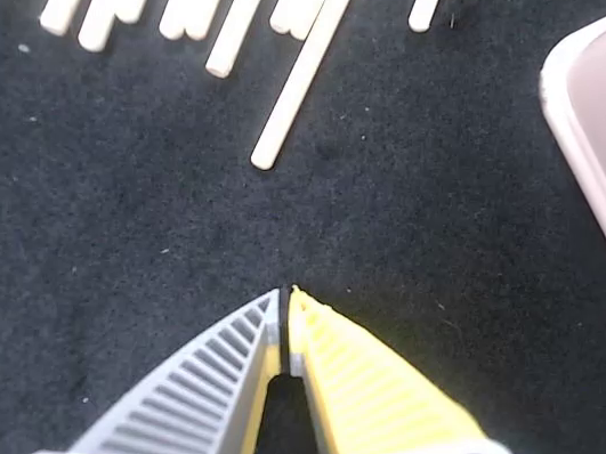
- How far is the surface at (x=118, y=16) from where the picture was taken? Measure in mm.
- I'd estimate 153 mm.
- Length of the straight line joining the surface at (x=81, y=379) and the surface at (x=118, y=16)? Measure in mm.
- My estimate is 105 mm.
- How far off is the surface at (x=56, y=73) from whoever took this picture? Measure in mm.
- Roughly 150 mm.
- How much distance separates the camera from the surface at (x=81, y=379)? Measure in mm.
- Its depth is about 146 mm.
